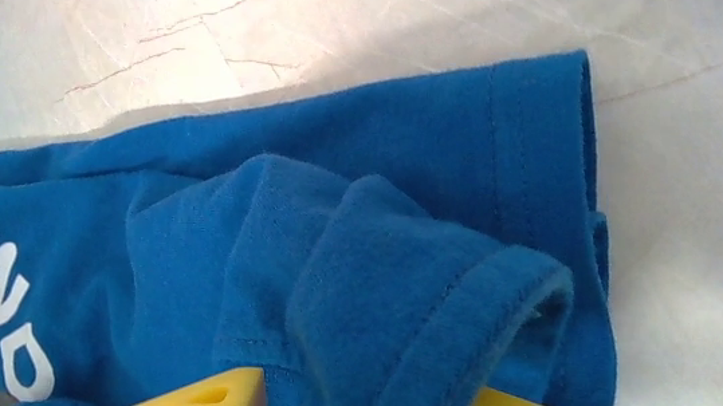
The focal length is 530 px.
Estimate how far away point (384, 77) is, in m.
0.138
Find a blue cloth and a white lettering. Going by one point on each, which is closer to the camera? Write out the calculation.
Blue cloth: at (385, 244), depth ≈ 8.1 cm
White lettering: at (19, 341), depth ≈ 18.3 cm
Depths: 8.1 < 18.3
Closer to the camera: blue cloth
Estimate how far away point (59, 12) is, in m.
0.202
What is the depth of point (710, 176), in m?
0.106
